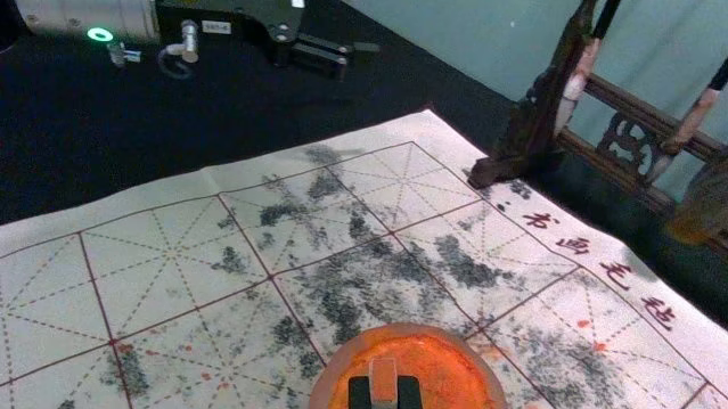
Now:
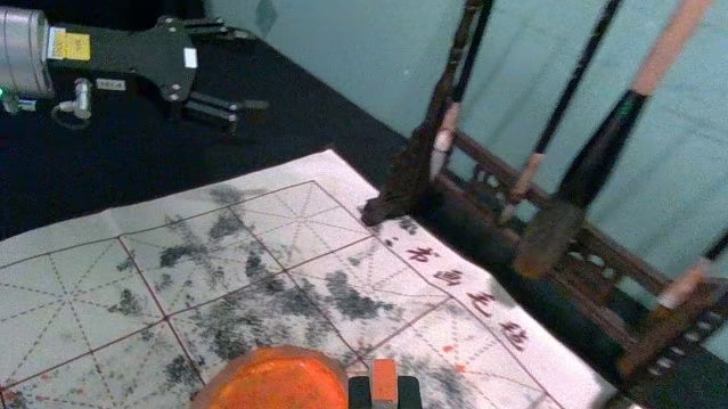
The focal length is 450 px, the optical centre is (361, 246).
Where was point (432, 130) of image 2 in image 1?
[560, 76]
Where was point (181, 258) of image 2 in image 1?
[282, 217]
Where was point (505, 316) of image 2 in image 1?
[646, 290]
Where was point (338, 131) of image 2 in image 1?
[435, 92]
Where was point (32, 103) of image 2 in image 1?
[137, 54]
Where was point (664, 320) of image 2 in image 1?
out of view
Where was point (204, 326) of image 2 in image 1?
[310, 287]
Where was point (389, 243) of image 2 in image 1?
[501, 207]
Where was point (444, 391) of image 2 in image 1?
[583, 371]
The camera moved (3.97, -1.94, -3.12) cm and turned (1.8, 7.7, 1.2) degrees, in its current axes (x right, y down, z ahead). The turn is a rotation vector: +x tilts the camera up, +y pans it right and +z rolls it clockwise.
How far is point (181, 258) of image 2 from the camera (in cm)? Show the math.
In image 1: (282, 217)
Lens distortion: small
Without the rotation = (282, 217) rotated by (-1.8, -7.7, -1.2) degrees = (217, 233)
Disparity in x = 217 - 181 = 36 px
Pixels from centre = 217 - 361 = -144 px
Depth = (focal length * move right - pixels from centre * move ahead) / disparity = (450 * 3.97 - (-144) * (-3.12)) / 36 = (1786.5 - 449.28) / 36 = 1337.22 / 36 = 37.1 cm
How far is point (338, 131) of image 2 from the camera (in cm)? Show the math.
In image 1: (435, 92)
Lens distortion: small
Without the rotation = (435, 92) rotated by (-1.8, -7.7, -1.2) degrees = (370, 109)
Disparity in x = 370 - 338 = 32 px
Pixels from centre = 370 - 361 = 9 px
Depth = (focal length * move right - pixels from centre * move ahead) / disparity = (450 * 3.97 - 9 * (-3.12)) / 32 = (1786.5 - (-28.08)) / 32 = 1814.58 / 32 = 56.7 cm
